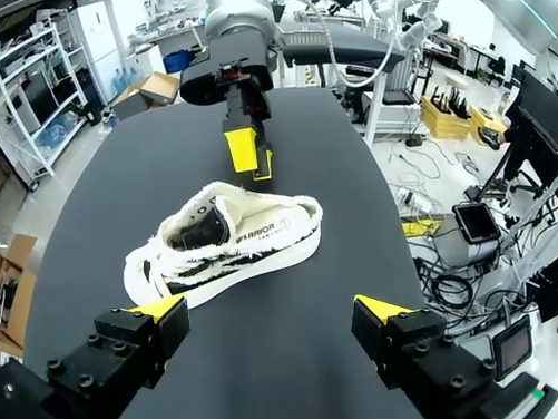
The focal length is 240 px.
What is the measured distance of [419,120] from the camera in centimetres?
155.4

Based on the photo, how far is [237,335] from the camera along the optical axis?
0.236 metres

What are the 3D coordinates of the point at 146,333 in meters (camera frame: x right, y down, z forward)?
(-0.044, 0.041, 0.061)

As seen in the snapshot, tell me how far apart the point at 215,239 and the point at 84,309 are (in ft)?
0.886

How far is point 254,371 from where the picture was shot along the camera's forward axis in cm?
21.0

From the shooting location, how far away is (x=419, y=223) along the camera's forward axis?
116.9 centimetres

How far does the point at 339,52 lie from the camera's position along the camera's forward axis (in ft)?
3.265

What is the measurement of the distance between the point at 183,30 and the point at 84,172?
416.0 centimetres

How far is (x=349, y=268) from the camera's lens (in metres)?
0.280

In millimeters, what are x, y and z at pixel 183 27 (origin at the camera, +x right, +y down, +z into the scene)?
(-1653, -3252, 2986)

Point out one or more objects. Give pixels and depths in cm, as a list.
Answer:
- shoe [229,245]: 19.5 cm

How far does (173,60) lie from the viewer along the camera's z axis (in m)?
3.123

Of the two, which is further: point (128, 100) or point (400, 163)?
point (400, 163)

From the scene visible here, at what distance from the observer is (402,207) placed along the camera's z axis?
50.18 inches

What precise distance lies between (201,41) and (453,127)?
4019mm

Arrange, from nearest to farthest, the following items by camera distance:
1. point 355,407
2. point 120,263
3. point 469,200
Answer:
point 355,407 < point 120,263 < point 469,200

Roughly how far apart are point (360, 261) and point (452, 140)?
2.245 metres

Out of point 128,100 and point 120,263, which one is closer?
point 120,263
